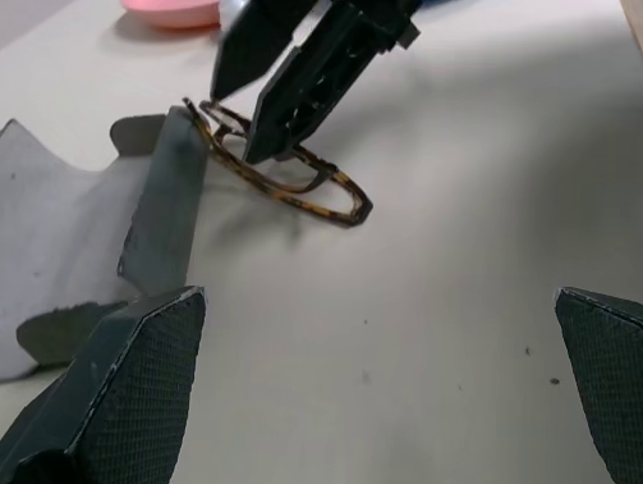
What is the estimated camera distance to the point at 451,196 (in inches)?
9.34

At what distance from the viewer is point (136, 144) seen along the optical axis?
30.8cm

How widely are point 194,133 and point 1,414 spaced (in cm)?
16.8

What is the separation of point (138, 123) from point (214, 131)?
43mm

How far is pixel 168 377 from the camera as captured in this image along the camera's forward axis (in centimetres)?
8.1

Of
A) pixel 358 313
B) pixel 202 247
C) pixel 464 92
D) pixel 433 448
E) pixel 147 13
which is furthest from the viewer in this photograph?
pixel 147 13

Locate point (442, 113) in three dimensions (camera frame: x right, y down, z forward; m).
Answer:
(0.070, -0.074, 0.292)

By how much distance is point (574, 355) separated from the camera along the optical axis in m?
0.094

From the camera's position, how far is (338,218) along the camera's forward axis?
0.241m

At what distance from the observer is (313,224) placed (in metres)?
0.244

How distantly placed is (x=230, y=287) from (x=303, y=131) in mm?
80

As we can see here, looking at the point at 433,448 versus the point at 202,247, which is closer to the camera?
the point at 433,448

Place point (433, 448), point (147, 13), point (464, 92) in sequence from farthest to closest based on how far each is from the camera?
1. point (147, 13)
2. point (464, 92)
3. point (433, 448)

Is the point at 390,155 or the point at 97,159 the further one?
the point at 97,159

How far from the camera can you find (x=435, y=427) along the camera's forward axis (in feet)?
0.517

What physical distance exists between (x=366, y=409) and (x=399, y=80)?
0.233 m

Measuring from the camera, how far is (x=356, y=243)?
22.8 centimetres

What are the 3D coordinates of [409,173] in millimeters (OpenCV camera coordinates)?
(45, -35, 257)

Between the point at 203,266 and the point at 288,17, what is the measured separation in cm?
12.5

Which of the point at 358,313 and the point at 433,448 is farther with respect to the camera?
the point at 358,313

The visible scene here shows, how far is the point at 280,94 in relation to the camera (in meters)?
0.220

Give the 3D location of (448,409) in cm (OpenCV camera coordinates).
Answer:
(4.1, 5.4, 16.1)

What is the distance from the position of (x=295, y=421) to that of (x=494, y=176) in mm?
149
